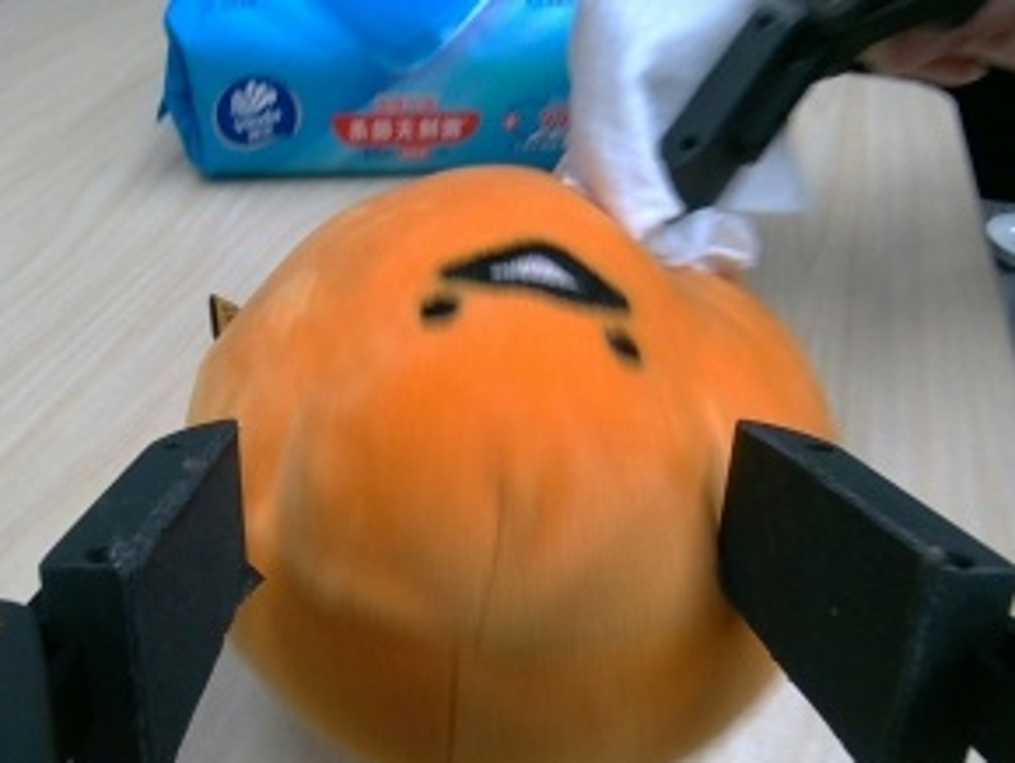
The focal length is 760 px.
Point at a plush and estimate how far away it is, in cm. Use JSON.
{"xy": [484, 379], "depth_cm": 9.3}
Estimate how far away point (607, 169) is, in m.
0.15
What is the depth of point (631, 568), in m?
0.09
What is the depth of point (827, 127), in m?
0.37
